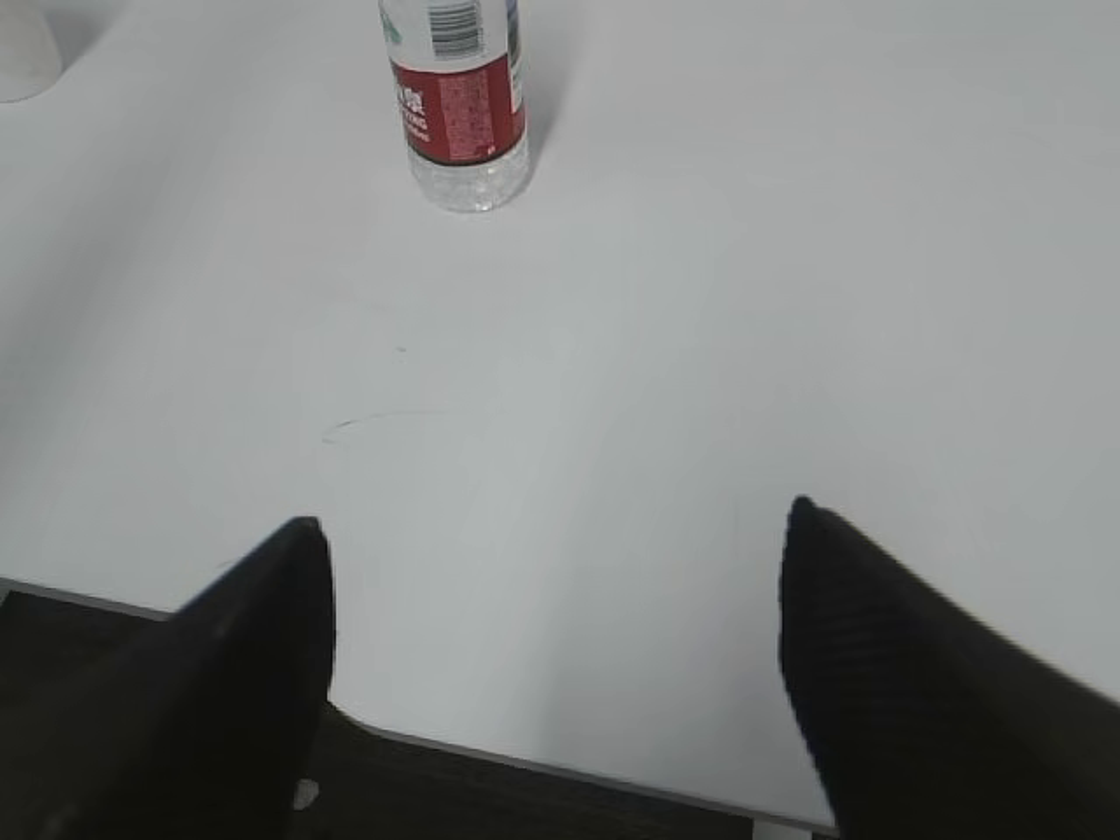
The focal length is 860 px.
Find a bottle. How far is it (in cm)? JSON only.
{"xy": [459, 105], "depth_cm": 39.5}
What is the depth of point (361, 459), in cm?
37.6
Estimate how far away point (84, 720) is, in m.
0.073
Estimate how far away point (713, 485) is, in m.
0.367
